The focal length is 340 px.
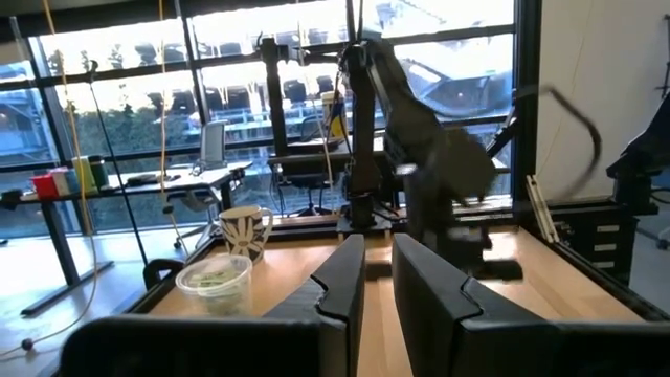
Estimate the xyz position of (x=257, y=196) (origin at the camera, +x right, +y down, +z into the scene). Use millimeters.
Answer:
(-803, 43, 3373)

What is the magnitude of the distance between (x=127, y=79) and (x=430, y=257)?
399.1cm

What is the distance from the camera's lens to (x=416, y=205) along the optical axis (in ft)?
1.32

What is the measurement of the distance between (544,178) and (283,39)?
924 mm

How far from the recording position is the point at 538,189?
71.9 centimetres

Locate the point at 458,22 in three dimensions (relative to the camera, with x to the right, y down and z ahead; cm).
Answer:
(108.2, -152.4, 302.1)

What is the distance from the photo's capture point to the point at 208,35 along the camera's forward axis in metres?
3.28

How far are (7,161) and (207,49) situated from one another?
2.36 meters

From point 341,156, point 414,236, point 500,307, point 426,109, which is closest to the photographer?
point 500,307

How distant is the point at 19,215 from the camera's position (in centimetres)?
350.5

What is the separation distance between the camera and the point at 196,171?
2.40 m

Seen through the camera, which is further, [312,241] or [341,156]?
[341,156]

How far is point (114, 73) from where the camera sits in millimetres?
3297

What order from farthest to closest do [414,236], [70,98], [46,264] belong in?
1. [70,98]
2. [46,264]
3. [414,236]

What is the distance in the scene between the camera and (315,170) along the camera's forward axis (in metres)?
1.14

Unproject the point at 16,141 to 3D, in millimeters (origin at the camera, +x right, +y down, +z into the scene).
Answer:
(-3257, -508, 3394)

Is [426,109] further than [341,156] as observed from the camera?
No

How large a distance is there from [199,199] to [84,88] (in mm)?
1838

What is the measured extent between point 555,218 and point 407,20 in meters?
2.87

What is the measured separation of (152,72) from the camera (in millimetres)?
3294

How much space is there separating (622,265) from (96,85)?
162.67 inches

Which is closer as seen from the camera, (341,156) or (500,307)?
(500,307)

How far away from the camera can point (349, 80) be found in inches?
24.00
